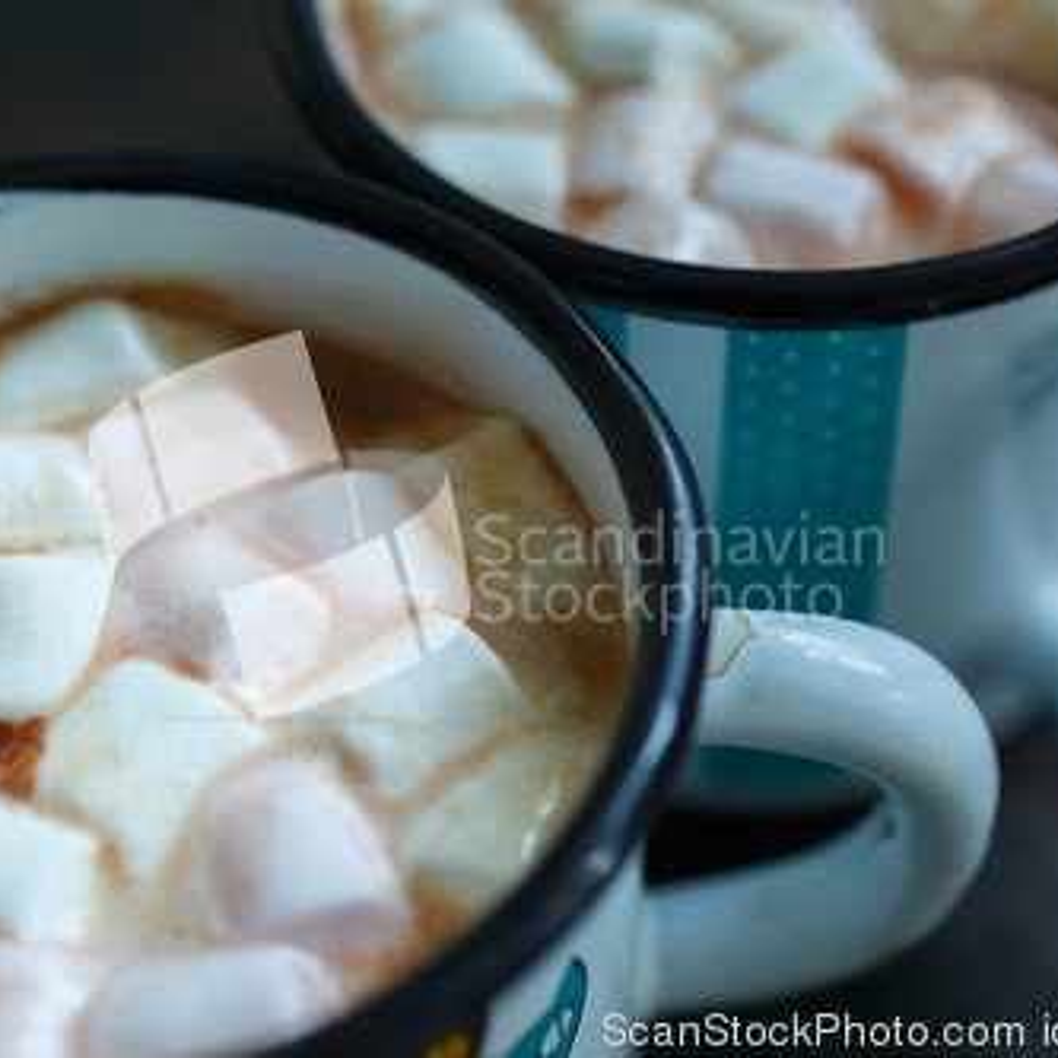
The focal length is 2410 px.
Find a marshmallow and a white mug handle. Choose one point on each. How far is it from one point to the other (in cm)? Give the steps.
Marshmallow: at (77, 363), depth ~ 19.3 cm
White mug handle: at (853, 868), depth ~ 20.1 cm
Gap in the image plane ~ 7.6 cm
Depth gap = 20.1 - 19.3 = 0.8 cm
Total distance = sqrt(gap in the image plane**2 + depth gap**2) = sqrt(7.6**2 + 0.8**2) = 7.6 cm
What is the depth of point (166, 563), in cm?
18.1
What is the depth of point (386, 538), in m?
0.182
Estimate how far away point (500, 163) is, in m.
0.225
